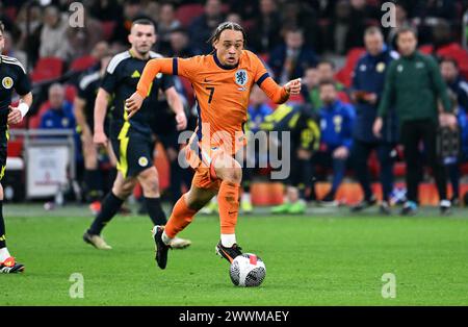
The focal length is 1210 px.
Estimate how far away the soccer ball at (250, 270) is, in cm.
982.0
